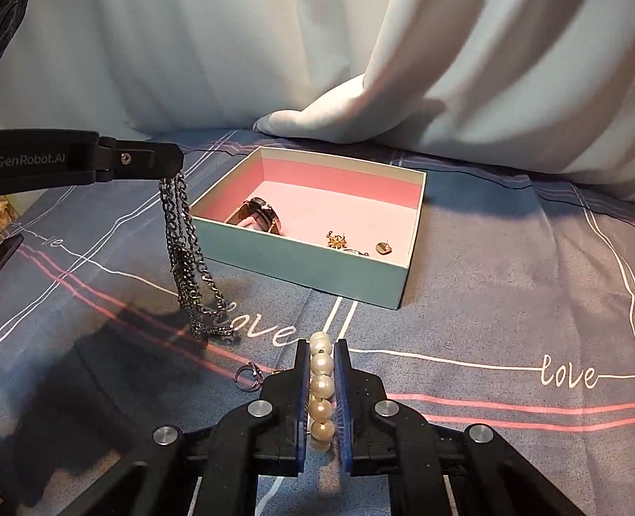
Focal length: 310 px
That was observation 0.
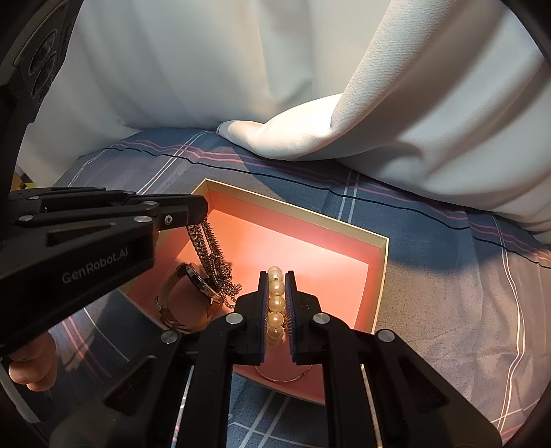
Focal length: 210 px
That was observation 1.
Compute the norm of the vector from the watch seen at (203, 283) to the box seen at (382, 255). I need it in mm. 156mm.
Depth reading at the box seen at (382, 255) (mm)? 170mm.
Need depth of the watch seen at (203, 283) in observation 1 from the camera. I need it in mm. 164mm.
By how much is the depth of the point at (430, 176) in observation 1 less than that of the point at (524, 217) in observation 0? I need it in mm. 128mm.
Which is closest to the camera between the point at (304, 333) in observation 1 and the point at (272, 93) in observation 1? The point at (304, 333) in observation 1.
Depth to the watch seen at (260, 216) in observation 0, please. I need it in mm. 294mm.
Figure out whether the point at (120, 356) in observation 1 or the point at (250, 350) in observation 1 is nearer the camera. The point at (250, 350) in observation 1.
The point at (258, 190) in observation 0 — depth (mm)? 373mm.
